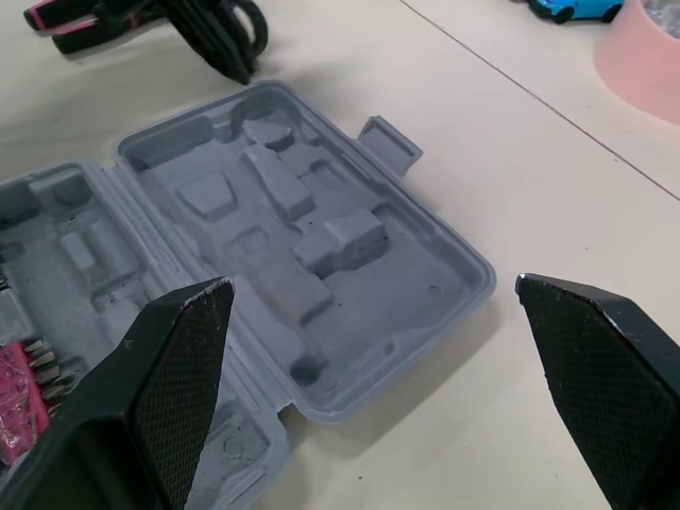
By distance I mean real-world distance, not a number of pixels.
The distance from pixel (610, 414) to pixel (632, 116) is 35 cm.
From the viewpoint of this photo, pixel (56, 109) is 27 cm away.
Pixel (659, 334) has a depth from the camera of 7 cm.
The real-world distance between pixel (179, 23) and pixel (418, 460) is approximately 30 cm.
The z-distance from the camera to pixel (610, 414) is 7 cm.
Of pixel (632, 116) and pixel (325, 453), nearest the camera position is pixel (325, 453).
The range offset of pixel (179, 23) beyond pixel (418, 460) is 11 cm.
